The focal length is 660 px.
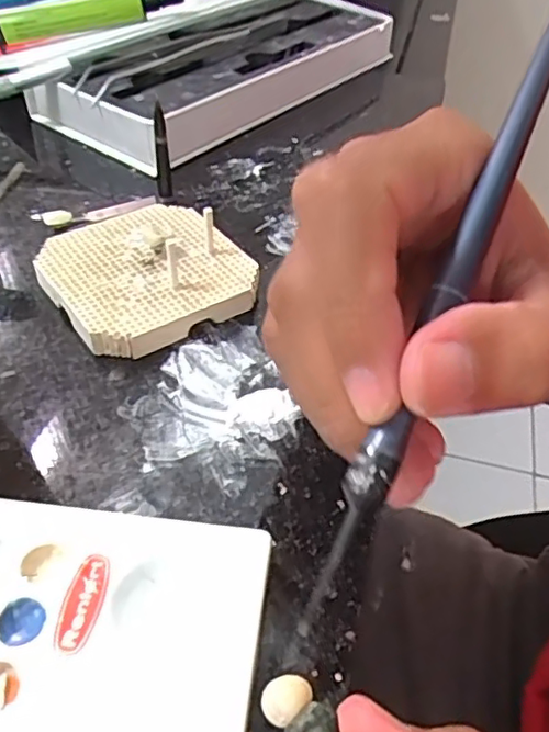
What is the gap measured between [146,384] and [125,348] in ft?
0.047

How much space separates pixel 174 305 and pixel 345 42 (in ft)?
0.779

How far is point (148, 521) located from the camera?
0.544ft

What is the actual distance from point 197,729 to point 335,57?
13.73 inches

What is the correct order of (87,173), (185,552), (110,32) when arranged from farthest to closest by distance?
1. (110,32)
2. (87,173)
3. (185,552)

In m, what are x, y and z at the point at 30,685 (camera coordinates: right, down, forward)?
(-0.049, 0.065, 0.139)

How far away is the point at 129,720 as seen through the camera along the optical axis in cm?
13.4

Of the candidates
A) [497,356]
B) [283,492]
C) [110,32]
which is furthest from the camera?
[110,32]

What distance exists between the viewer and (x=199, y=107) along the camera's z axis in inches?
12.09

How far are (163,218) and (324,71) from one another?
17.0 cm

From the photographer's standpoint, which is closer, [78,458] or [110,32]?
[78,458]

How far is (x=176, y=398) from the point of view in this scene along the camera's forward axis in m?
0.208

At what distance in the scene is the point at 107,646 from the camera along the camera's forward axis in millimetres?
143

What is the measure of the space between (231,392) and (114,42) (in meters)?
0.247

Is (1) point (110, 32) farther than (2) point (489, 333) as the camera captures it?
Yes

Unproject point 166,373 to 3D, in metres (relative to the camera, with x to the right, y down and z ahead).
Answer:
(-0.035, 0.002, 0.215)

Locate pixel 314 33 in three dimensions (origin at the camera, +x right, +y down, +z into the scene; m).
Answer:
(0.024, -0.195, 0.385)

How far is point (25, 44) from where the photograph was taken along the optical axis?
1.210 feet

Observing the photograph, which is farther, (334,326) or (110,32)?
(110,32)

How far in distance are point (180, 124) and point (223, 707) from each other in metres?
0.247

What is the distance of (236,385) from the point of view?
8.40 inches

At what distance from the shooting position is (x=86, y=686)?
138mm

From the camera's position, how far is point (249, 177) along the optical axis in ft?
1.012
